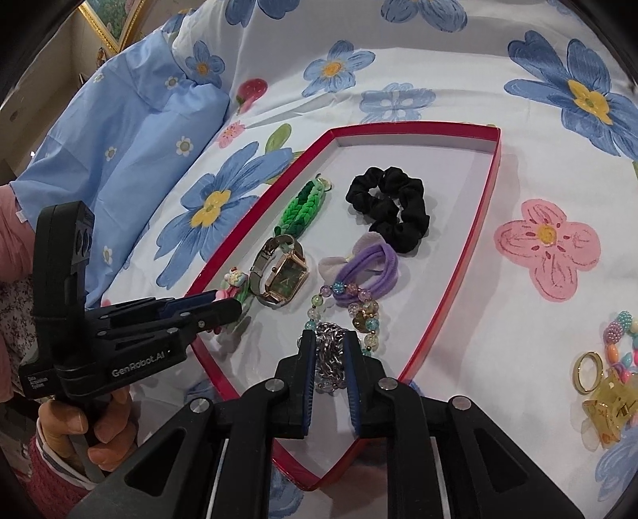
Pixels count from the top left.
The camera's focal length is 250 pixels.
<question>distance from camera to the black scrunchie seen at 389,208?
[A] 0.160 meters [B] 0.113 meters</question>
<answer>A</answer>
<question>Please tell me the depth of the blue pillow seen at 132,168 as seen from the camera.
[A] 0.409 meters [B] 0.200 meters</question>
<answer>A</answer>
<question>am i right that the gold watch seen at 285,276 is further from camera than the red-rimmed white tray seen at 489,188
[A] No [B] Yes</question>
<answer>B</answer>
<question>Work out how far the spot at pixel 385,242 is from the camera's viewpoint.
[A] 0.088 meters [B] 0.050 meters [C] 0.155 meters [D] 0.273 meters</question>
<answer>C</answer>
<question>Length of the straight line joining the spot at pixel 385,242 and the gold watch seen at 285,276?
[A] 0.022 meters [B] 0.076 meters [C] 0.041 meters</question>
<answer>B</answer>
